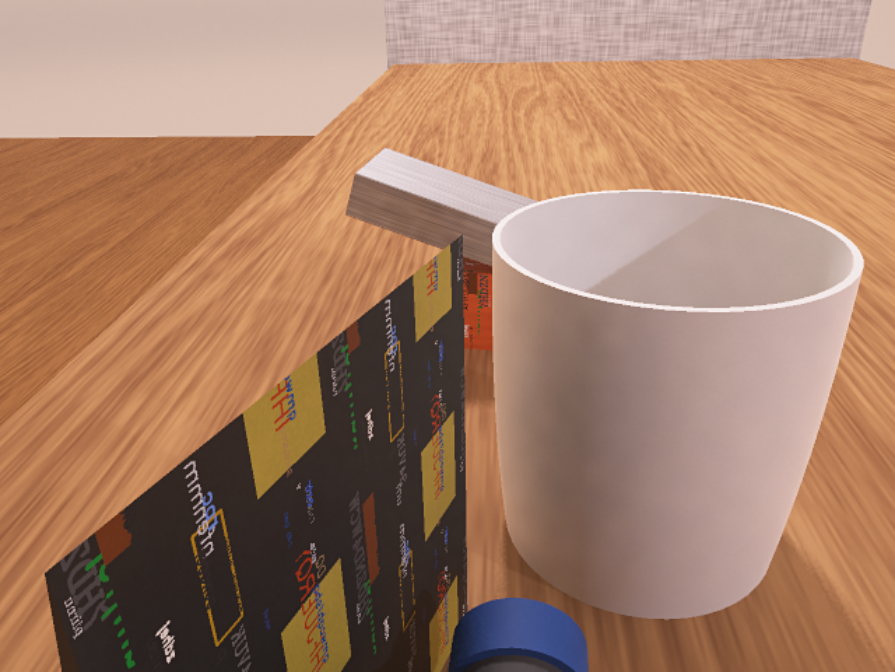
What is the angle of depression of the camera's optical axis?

27°

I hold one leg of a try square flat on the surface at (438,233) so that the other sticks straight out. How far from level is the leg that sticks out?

0°

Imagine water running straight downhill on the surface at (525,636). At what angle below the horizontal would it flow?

4°

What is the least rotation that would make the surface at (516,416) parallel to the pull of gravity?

3°

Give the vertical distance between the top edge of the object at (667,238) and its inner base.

0.097 meters

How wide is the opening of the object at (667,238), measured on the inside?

0.094 meters

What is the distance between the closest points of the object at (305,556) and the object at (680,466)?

0.023 meters

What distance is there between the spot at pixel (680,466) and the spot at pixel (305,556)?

0.103 meters

